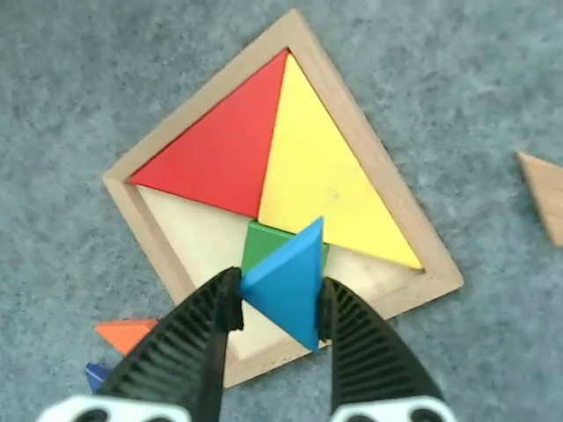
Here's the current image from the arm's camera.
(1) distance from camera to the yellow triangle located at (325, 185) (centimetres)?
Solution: 15.4 cm
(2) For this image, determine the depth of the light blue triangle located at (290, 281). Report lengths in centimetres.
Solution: 11.6 cm
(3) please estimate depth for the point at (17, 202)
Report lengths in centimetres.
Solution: 23.2 cm
